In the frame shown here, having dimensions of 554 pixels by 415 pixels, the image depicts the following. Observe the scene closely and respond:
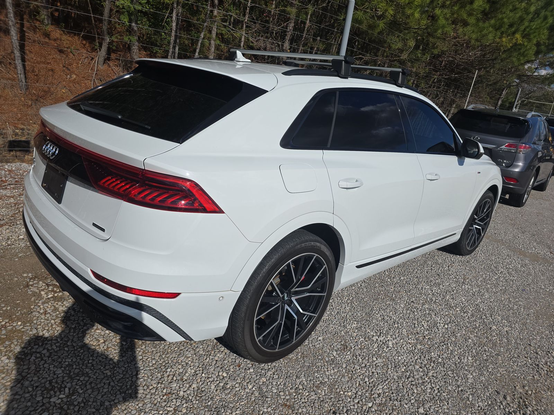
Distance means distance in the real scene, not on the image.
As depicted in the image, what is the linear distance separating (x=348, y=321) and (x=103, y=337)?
1764 mm

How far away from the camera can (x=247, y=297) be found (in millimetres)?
2146

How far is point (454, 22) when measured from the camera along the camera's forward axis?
11742mm

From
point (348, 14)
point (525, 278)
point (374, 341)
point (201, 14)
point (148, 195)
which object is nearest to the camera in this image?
point (148, 195)

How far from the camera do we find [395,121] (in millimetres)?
3203

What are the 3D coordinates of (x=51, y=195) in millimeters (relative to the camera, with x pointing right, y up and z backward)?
(-1271, 65, -2254)

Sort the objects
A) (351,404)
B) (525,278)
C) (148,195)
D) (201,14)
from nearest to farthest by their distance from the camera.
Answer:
(148,195) < (351,404) < (525,278) < (201,14)

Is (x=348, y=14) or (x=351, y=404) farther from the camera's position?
(x=348, y=14)

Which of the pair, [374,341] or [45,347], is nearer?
[45,347]

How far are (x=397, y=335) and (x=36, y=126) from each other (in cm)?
598

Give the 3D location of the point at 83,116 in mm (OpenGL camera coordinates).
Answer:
(-1100, 518, -2273)

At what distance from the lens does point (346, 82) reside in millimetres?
2836

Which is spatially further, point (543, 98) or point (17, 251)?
point (543, 98)

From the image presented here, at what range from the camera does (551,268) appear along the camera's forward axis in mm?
4859

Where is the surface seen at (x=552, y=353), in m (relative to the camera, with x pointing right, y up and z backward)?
(2.15, -1.14, -3.12)

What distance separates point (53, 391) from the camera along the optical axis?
82.7 inches

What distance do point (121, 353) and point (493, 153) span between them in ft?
22.2

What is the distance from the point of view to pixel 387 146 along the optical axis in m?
3.07

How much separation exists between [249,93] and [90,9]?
1179 centimetres

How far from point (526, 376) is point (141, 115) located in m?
3.07

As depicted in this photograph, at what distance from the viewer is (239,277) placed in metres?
2.06

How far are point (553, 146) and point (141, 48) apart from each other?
1115 cm

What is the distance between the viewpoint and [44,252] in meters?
2.25
